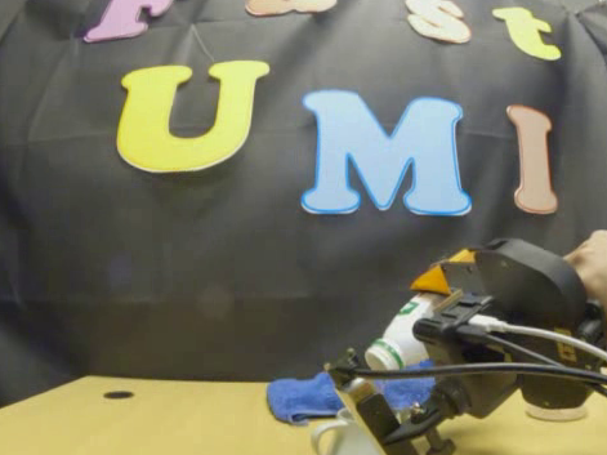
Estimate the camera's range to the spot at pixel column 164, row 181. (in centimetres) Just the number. 86.2
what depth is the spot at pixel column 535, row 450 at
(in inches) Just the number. 13.8
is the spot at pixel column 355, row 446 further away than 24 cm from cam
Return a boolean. True
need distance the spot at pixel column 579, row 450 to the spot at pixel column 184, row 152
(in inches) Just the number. 36.8
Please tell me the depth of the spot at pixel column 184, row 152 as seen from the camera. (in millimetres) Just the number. 874
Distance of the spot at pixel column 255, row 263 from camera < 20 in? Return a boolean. False
